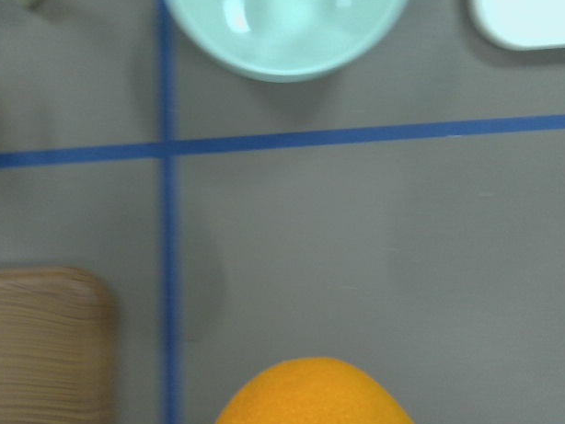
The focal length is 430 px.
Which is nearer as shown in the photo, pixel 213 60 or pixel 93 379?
pixel 93 379

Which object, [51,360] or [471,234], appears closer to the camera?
[51,360]

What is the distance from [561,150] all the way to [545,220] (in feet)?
0.167

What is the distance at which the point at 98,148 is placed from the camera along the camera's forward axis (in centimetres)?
27.5

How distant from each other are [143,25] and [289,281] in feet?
0.638

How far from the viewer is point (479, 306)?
0.288 meters

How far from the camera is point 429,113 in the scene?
0.958ft

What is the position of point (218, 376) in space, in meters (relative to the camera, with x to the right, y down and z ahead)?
(-0.041, 0.105, 0.273)

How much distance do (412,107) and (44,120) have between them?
24.2 cm

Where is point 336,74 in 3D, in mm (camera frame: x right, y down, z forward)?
(37, -93, 290)

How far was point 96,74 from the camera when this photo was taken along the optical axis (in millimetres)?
278

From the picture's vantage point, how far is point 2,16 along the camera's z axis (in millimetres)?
275

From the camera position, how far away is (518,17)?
295 mm

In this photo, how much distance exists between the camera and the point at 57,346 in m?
0.256

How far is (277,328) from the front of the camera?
0.277 meters

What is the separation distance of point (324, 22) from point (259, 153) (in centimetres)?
9.4

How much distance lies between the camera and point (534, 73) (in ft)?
0.974

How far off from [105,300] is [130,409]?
0.070m

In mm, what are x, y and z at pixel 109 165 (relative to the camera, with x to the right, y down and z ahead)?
(-111, -30, 275)

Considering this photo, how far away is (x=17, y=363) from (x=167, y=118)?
6.85 inches
